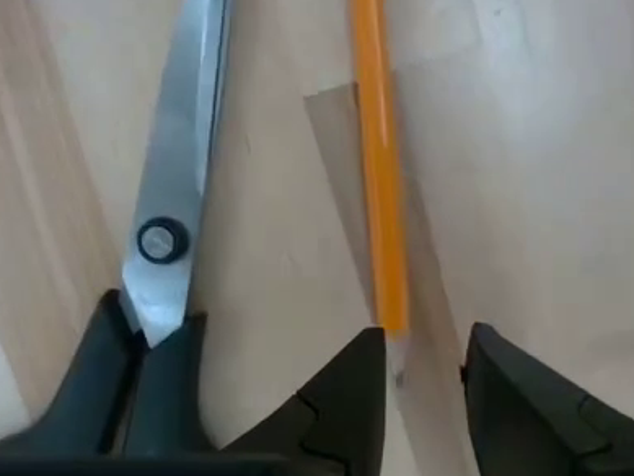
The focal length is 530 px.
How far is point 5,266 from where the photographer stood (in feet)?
0.452

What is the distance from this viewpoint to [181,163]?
0.412ft

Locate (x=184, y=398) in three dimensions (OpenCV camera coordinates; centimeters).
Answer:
(-3.1, 3.8, 12.8)

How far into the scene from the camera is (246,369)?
0.438 ft

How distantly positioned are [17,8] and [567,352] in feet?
0.509

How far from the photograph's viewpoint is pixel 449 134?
0.123m

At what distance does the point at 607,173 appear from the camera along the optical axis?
0.120 meters

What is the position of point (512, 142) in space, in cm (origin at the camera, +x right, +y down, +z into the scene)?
(4.6, -2.3, 12.2)

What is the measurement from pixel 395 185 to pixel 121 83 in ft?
0.225

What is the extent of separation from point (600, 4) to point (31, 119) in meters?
0.136

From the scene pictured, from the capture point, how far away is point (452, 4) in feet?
0.395

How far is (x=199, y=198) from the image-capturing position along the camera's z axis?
12.5 cm

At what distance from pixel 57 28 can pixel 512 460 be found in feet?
0.436

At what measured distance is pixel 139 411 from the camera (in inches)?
4.96

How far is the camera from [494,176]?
4.83 inches

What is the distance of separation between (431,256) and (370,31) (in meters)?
0.054

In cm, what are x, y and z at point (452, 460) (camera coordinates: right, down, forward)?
(3.5, 5.7, 13.0)

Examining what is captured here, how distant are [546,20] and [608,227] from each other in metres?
0.051
